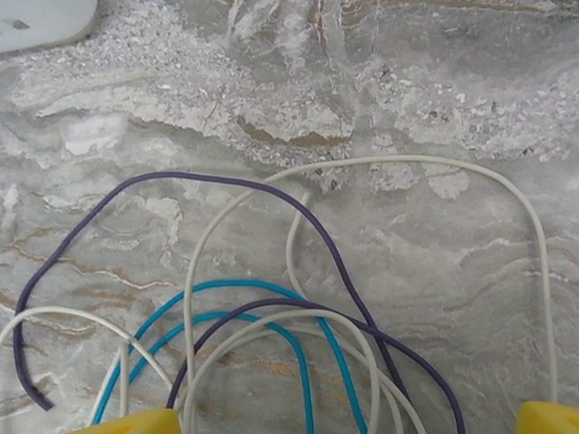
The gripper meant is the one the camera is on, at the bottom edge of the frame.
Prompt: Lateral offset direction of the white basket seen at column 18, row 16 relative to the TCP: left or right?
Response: left

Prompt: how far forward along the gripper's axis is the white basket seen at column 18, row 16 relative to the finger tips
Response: ~97 mm

